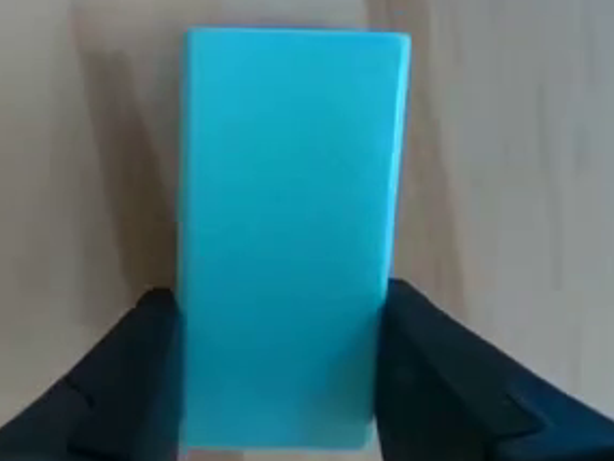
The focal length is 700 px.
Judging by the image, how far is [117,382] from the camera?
7.3 centimetres

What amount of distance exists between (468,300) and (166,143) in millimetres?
54

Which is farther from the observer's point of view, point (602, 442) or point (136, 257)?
point (136, 257)

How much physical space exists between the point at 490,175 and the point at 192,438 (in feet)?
0.193

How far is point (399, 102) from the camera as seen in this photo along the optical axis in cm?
9.2

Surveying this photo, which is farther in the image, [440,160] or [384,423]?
[440,160]

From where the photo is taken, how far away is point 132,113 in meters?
0.105

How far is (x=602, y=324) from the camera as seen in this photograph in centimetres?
12.0

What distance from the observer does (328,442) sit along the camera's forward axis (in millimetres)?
102

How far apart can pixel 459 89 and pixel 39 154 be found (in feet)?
0.213

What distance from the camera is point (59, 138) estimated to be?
0.345 feet

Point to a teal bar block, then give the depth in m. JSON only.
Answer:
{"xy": [289, 218], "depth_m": 0.093}

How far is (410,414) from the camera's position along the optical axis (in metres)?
0.076

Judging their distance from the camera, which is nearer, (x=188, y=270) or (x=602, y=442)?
(x=602, y=442)

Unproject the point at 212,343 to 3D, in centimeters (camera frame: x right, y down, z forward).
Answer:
(-1.3, 1.6, 9.7)

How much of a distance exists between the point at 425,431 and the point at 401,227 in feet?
0.148

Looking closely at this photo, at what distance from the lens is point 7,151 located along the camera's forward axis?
105 millimetres

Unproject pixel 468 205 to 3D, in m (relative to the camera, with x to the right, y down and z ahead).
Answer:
(0.024, -0.004, 0.112)
